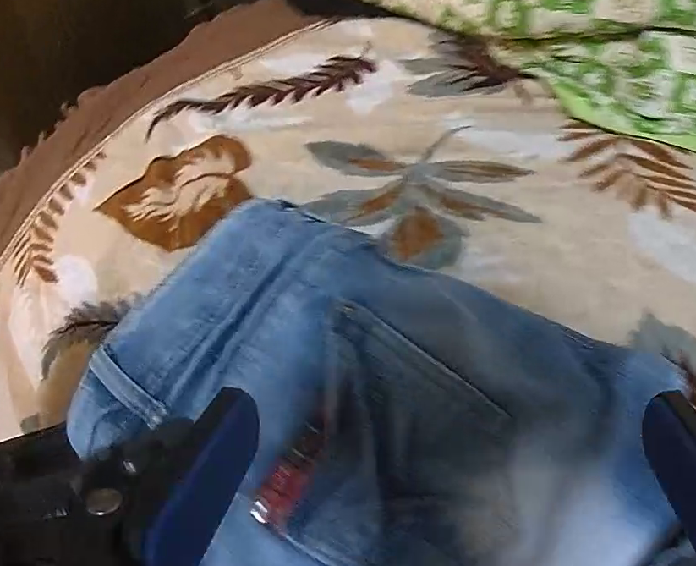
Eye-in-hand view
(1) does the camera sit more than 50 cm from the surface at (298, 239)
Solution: No.
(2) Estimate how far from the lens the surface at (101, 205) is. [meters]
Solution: 0.417 m.
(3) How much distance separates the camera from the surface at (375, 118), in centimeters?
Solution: 41.0 cm.
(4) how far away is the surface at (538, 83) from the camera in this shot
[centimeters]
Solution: 38.9 cm.
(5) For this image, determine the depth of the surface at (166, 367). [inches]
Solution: 9.5 in.
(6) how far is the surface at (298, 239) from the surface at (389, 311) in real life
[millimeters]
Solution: 61 mm.
